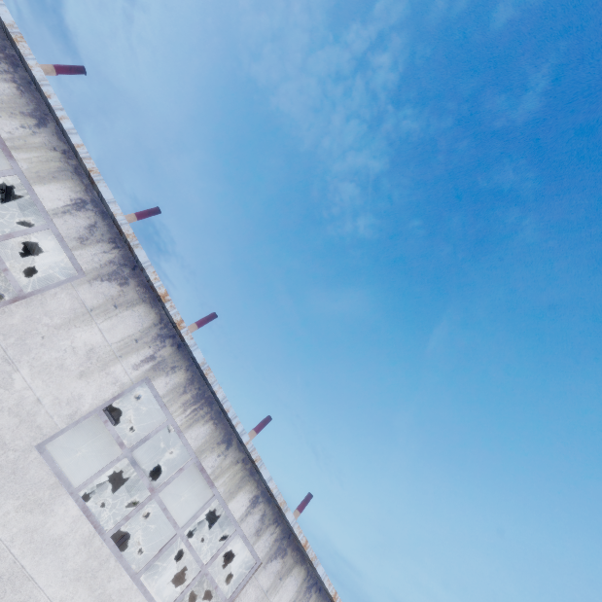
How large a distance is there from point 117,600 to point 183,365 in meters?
4.45

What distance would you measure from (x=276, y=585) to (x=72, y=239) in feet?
31.4

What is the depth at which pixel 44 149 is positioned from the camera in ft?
20.1

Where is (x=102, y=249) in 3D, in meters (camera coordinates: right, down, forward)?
(-4.21, -1.09, 6.54)

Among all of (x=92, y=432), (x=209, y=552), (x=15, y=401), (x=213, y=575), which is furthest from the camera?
(x=92, y=432)

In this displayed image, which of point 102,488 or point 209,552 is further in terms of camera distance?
point 209,552

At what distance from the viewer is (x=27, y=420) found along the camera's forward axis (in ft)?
17.9

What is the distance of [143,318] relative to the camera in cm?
686

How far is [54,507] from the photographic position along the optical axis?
5.52 metres

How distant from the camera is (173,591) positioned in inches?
752

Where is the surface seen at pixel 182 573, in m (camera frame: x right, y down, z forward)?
(-7.70, 17.52, 20.06)

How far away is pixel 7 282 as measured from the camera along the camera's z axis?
106 feet

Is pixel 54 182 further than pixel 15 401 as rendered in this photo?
Yes

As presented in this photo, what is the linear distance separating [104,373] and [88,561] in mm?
3361

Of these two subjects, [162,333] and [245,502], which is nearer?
[162,333]

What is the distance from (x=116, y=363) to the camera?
21.1 ft

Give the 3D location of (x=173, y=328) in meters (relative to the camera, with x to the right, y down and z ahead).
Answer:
(-2.99, 0.64, 7.24)

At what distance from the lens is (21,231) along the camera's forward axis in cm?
579

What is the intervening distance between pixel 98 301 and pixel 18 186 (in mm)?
13278

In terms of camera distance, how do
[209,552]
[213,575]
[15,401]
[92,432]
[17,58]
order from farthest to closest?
[92,432]
[209,552]
[213,575]
[17,58]
[15,401]

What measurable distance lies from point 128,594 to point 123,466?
16.6 m

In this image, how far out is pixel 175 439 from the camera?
1734 cm

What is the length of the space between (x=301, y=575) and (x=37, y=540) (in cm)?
648
